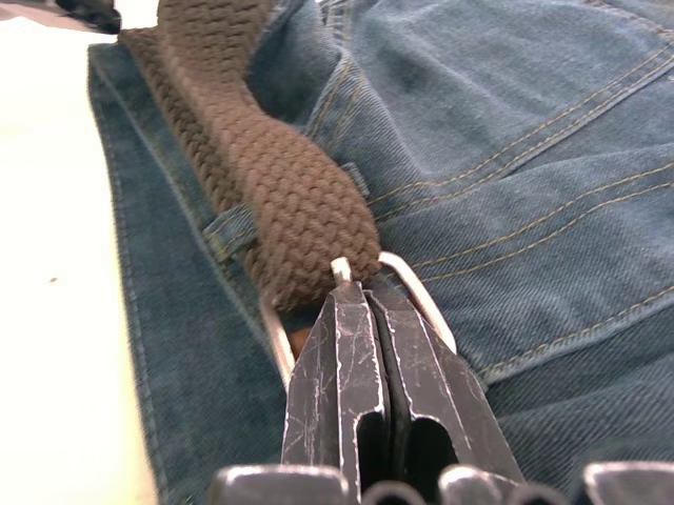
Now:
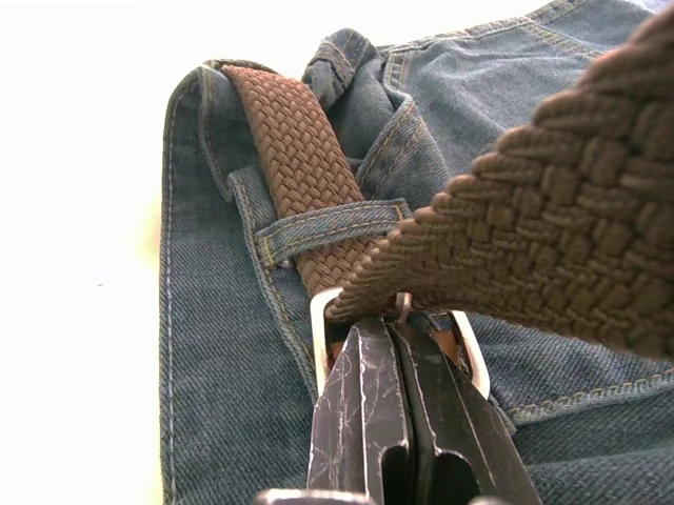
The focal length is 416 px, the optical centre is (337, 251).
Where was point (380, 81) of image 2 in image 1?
[325, 30]
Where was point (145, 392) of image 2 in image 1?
[122, 390]
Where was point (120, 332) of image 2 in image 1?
[87, 332]
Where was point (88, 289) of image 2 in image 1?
[47, 291]
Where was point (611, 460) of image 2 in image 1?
[575, 403]
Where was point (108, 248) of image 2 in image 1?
[62, 244]
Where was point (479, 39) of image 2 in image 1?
out of view
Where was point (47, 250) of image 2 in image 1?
out of view
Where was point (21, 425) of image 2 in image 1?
out of view
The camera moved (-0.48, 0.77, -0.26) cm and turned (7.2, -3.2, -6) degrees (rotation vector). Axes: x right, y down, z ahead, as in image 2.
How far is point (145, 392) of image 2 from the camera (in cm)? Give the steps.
In image 1: (122, 390)
Lens distortion: small
Corrected for the turn = (122, 390) rotated by (-7.2, 3.2, 6) degrees = (125, 423)
Shift in y = 423 - 392 = 31 px
Pixels from centre = 423 - 251 = 172 px
Depth = (focal length * move down - pixels from centre * move ahead) / shift = (416 * 0.77 - 172 * (-0.26)) / 31 = (320.32 - (-44.72)) / 31 = 365.04 / 31 = 11.8 cm
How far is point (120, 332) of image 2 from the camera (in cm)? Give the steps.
In image 1: (87, 332)
Lens distortion: small
Corrected for the turn = (87, 332) rotated by (-7.2, 3.2, 6) degrees = (101, 359)
Shift in y = 359 - 332 = 27 px
Pixels from centre = 359 - 251 = 108 px
Depth = (focal length * move down - pixels from centre * move ahead) / shift = (416 * 0.77 - 108 * (-0.26)) / 27 = (320.32 - (-28.08)) / 27 = 348.4 / 27 = 12.9 cm
